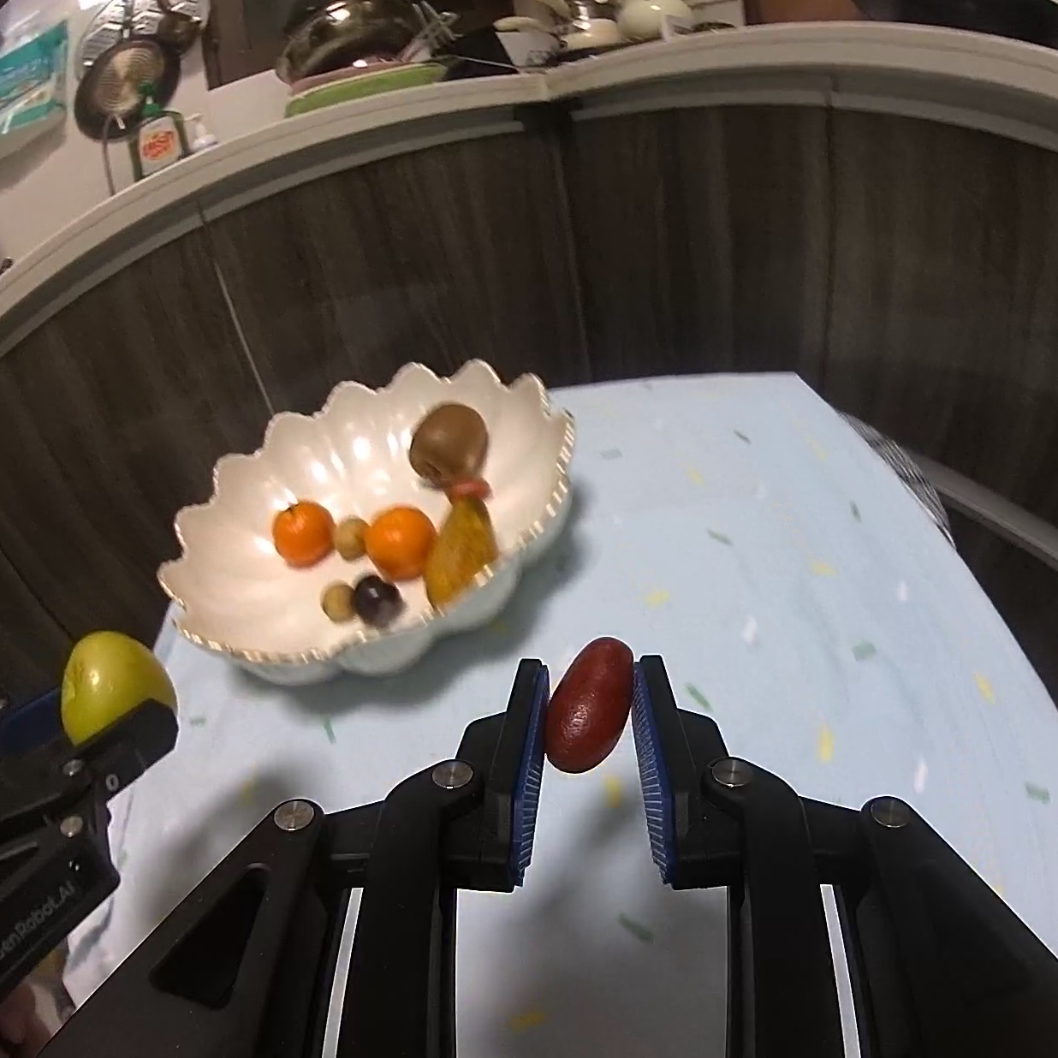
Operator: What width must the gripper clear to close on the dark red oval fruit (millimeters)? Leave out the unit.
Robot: 17
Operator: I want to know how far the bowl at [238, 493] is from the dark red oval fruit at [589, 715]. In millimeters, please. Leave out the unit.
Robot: 363
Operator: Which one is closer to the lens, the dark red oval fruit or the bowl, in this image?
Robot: dark red oval fruit
